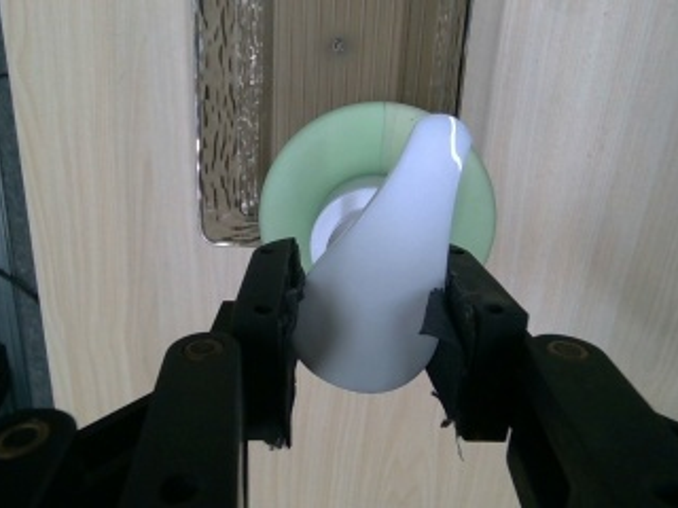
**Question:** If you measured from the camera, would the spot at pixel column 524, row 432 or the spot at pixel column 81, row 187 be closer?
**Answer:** Pretty sure it's the spot at pixel column 524, row 432.

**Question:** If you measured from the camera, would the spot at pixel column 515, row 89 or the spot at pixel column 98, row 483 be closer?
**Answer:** Pretty sure it's the spot at pixel column 98, row 483.

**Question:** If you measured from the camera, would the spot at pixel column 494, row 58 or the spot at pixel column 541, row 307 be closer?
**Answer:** Pretty sure it's the spot at pixel column 494, row 58.

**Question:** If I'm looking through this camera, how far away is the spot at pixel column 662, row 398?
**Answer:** I'd estimate 0.382 m.

